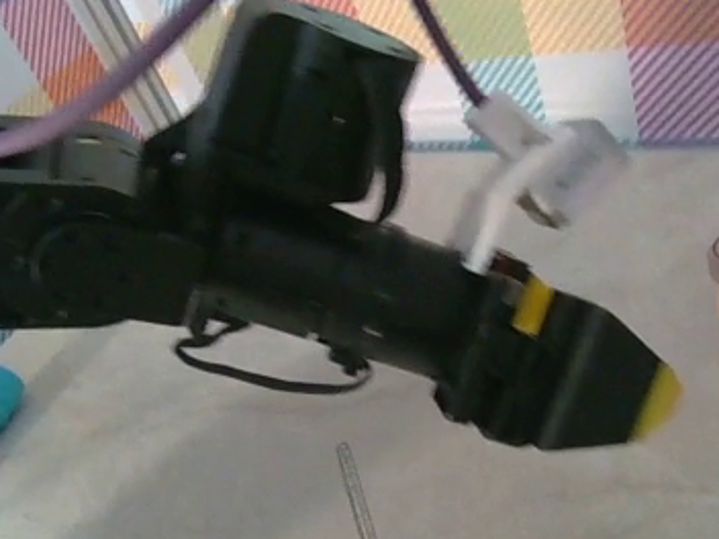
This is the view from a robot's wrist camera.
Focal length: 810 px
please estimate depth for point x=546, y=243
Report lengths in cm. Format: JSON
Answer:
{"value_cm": 64.5}
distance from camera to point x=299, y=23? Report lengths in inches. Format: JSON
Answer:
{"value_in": 11.0}
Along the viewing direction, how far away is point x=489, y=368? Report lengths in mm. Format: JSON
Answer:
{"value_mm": 306}
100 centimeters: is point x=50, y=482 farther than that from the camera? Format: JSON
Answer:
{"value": false}
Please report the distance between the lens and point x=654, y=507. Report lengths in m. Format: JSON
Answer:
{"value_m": 0.428}
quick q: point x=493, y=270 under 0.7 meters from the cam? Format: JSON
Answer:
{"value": true}
